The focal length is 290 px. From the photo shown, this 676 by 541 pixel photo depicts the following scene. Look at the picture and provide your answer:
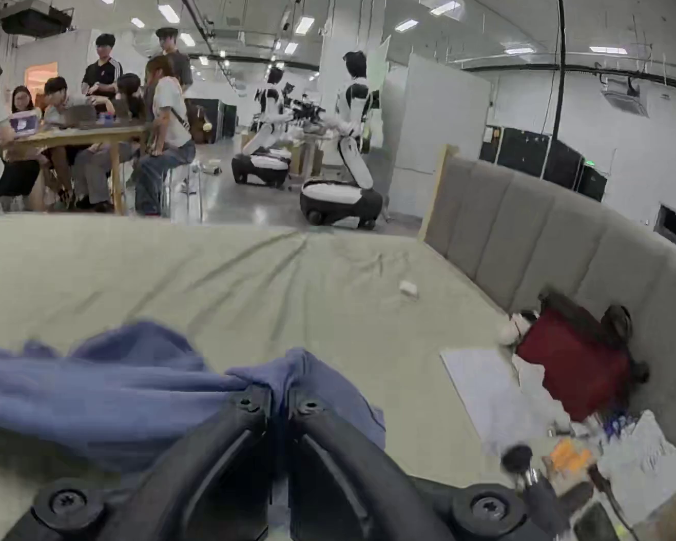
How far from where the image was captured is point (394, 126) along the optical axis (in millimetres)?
2859

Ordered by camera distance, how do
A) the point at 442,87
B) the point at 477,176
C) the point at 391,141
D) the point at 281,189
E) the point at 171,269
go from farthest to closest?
the point at 281,189 → the point at 391,141 → the point at 442,87 → the point at 477,176 → the point at 171,269

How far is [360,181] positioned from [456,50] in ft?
24.452

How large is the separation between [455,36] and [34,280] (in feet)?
30.324

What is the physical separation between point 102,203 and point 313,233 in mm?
2079

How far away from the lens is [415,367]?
48.1cm

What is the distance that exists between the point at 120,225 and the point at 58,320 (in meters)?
0.483

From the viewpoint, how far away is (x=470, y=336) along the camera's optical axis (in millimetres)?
591

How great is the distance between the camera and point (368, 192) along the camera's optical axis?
96.53 inches

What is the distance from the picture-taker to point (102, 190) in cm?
175.8

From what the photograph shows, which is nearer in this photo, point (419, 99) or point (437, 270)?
point (437, 270)

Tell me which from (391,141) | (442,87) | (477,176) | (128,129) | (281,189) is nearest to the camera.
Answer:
(477,176)

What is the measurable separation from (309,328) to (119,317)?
13.48 inches

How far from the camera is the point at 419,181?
2971 millimetres

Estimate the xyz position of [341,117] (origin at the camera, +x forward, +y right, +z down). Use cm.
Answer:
(222.7, 6.4, -126.9)

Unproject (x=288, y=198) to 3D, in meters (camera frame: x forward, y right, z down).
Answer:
(3.190, -0.543, -0.815)

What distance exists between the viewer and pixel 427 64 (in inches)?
94.00

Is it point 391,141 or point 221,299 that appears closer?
point 221,299

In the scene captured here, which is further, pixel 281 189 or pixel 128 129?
pixel 281 189

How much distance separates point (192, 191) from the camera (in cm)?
274.6

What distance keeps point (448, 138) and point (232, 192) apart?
96.16 inches

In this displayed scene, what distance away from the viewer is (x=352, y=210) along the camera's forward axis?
2.397 meters

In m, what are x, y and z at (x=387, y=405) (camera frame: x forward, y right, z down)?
(0.397, 0.077, 0.194)
